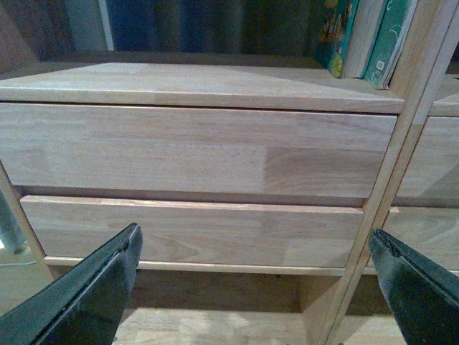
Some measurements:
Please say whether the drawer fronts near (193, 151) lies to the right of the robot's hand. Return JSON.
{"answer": false}

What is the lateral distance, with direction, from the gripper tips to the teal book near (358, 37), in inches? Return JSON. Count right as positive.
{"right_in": 7.1}

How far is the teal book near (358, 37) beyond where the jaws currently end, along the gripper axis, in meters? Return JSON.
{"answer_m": 0.378}

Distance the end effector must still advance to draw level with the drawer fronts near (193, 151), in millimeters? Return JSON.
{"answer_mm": 295}

